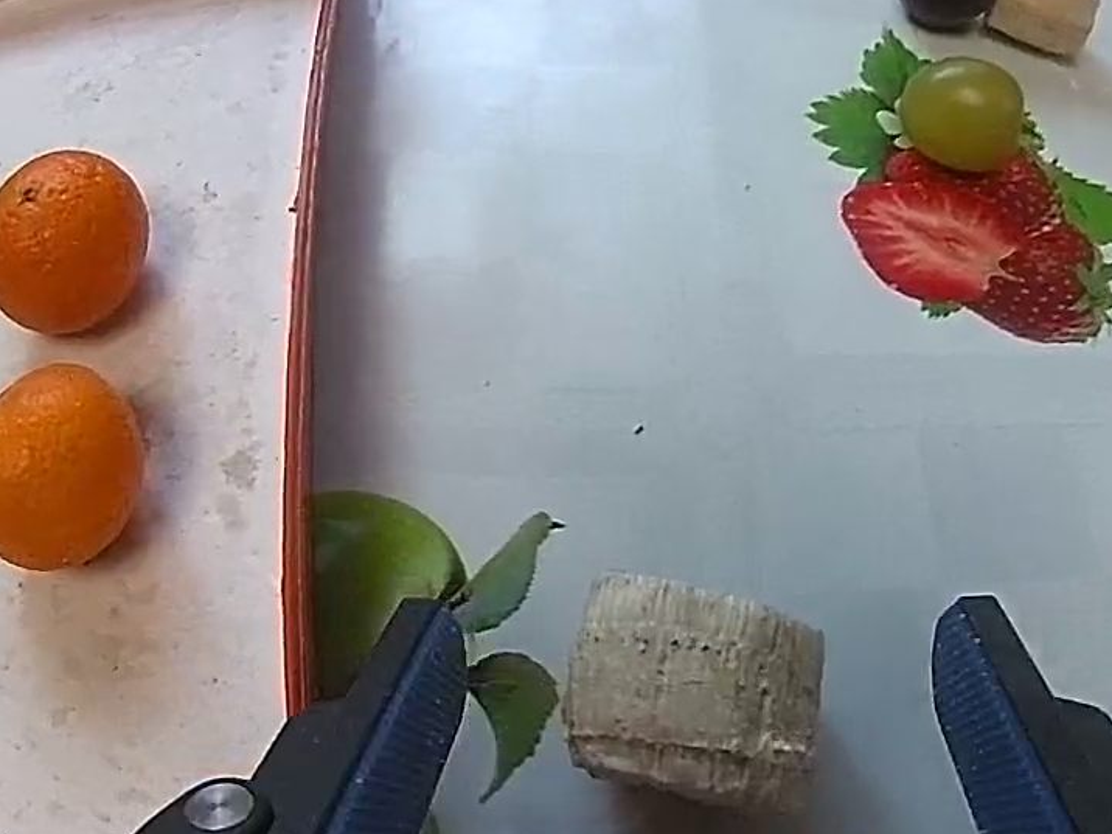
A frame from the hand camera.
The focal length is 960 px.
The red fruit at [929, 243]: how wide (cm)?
Approximately 3.5 cm
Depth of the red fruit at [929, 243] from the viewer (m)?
Approximately 0.196 m
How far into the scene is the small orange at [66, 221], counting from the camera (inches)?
Approximately 5.7 in
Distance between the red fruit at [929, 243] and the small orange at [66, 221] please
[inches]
Approximately 6.7 in
